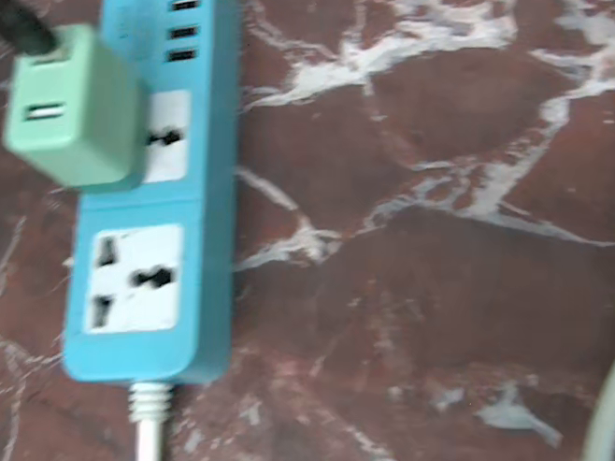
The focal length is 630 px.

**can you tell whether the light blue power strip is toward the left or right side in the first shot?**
Left.

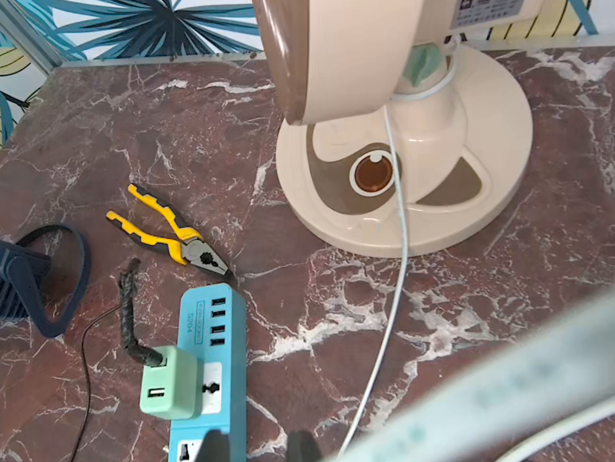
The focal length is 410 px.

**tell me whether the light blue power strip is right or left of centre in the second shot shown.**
Left.

